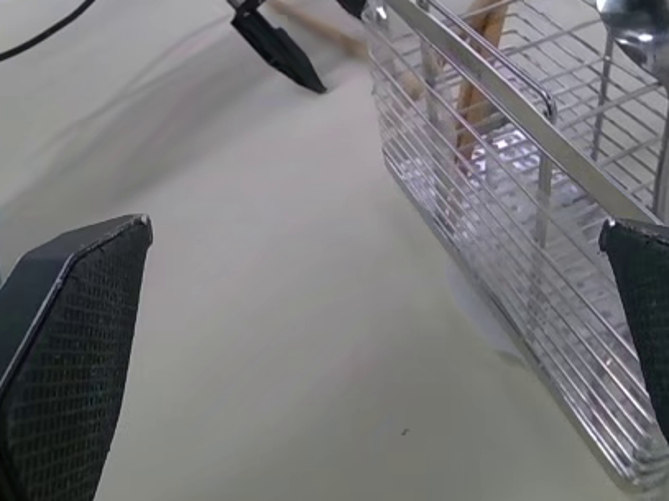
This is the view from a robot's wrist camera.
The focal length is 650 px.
Quick one: depth of point [594, 473] (millimeters)? Roughly is fine.

That's 252 mm.

From this vantage point, how far off is the metal spoon (millimeters)? Roughly is fine.

Maybe 195 mm.

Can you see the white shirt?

No.

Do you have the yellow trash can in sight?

No.

